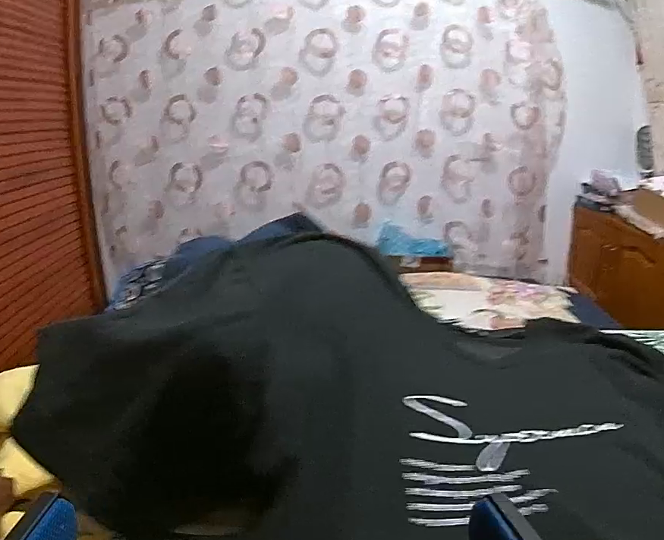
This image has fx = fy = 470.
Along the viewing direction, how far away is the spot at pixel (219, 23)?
~1.837 metres.

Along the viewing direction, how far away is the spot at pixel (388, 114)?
~2.001 metres.

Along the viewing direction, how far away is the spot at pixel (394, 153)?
~2.048 metres.

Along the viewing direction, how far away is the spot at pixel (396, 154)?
~2.051 metres.

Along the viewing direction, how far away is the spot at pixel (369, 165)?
~2.059 metres.

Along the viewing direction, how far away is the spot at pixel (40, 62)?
~0.859 metres.

